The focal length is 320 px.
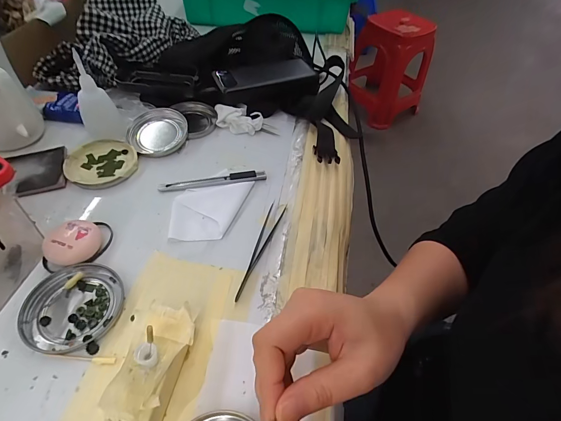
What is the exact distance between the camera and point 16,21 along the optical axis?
18.58 inches

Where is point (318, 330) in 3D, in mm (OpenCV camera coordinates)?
(23, 72, 194)

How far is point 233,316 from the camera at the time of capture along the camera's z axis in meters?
0.289

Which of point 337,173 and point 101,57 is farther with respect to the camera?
point 101,57

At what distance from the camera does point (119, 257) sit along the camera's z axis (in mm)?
320

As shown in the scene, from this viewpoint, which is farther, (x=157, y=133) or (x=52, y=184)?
(x=157, y=133)

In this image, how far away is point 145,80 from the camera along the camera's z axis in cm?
47.9

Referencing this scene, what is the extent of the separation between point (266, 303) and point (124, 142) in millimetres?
279

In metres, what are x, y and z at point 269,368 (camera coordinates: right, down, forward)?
(-0.006, 0.089, 0.182)

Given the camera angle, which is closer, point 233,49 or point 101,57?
point 101,57

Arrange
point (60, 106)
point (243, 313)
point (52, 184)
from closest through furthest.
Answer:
point (243, 313) → point (52, 184) → point (60, 106)

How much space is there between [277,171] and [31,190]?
28.0 centimetres

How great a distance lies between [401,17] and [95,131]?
1.744 m

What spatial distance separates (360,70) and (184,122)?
189.3cm

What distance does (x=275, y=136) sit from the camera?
462 mm

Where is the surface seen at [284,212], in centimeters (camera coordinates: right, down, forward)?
(0.5, 0.3, 37.1)

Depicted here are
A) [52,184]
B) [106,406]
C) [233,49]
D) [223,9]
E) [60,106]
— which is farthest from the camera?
[223,9]

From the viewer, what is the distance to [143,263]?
317mm

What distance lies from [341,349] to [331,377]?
0.067 ft

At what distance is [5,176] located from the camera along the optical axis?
27.5 cm

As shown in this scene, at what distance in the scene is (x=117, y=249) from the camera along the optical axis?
0.326 m

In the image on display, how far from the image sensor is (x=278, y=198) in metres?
0.386

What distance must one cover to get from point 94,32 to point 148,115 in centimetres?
16.1
